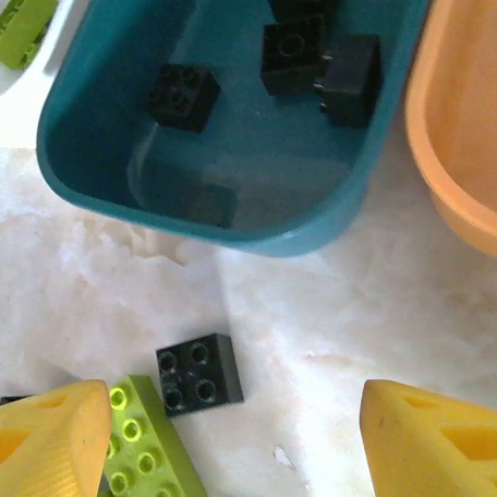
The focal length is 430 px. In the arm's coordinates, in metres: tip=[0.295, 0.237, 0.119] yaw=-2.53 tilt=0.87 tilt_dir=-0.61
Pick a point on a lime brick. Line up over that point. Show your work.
Lime brick: at (17, 23)
Going straight down, the gripper lands at: (326, 398)
Offset right in the image ≈ -0.196 m
Offset up in the image ≈ 0.256 m
Image right, in the arm's axes = (cos(yaw), sin(yaw)) = (cos(-2.53), sin(-2.53)) = (-0.819, -0.574)
Image up, in the arm's axes = (-sin(yaw), cos(yaw)) = (0.574, -0.819)
Move = offset right × image right + offset up × image up = -0.196 × (-0.819, -0.574) + 0.256 × (0.574, -0.819) = (0.307, -0.097) m
Goal = tip + move = (0.295, 0.237) + (0.307, -0.097) = (0.602, 0.140) m
Distance to move = √(0.307² + (-0.097)²) = 0.322 m
Lined up to begin with (within 0.02 m)? 0.322 ≥ 0.02, so no
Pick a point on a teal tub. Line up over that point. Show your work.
Teal tub: at (245, 159)
Going straight down, the gripper lands at: (326, 398)
Offset right in the image ≈ -0.033 m
Offset up in the image ≈ 0.124 m
Image right, in the arm's axes = (cos(yaw), sin(yaw)) = (cos(-2.53), sin(-2.53)) = (-0.819, -0.574)
Image up, in the arm's axes = (-sin(yaw), cos(yaw)) = (0.574, -0.819)
Move = offset right × image right + offset up × image up = -0.033 × (-0.819, -0.574) + 0.124 × (0.574, -0.819) = (0.098, -0.083) m
Goal = tip + move = (0.295, 0.237) + (0.098, -0.083) = (0.393, 0.154) m
Distance to move = √(0.098² + (-0.083)²) = 0.128 m
Lined up to begin with (within 0.02 m)? 0.128 ≥ 0.02, so no
